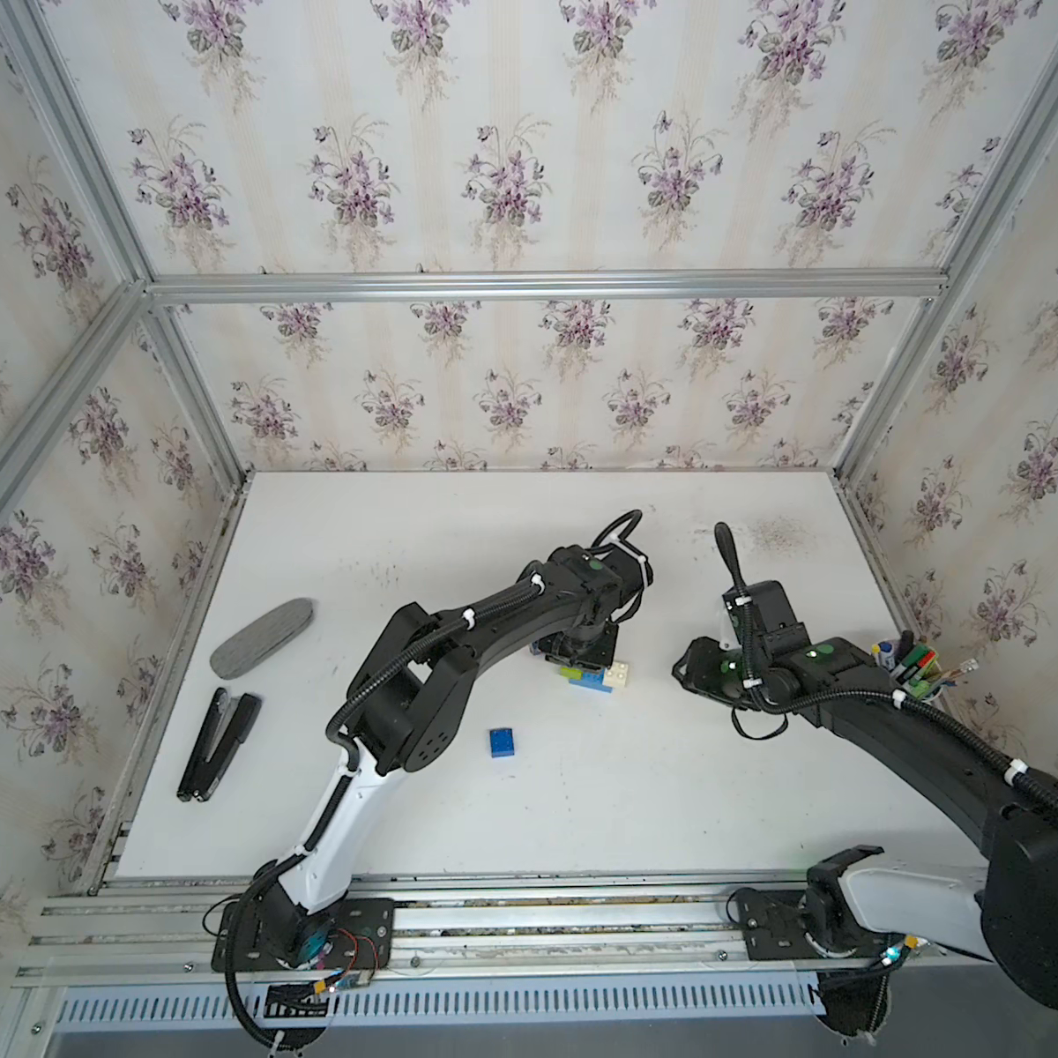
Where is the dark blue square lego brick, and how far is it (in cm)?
(502, 738), 87.8 cm
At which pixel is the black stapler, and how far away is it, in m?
(231, 720), 0.881 m
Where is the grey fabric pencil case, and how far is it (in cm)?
(252, 643), 94.6 cm
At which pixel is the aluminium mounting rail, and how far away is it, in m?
(443, 915), 0.765 m
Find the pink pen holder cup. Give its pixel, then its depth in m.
(918, 671), 0.848 m
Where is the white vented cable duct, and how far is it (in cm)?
(177, 1010), 69.7 cm
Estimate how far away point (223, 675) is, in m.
0.930
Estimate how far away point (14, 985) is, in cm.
71.5
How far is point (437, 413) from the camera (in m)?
1.162
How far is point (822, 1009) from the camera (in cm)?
70.7
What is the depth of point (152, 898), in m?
0.796
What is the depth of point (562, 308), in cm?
102.7
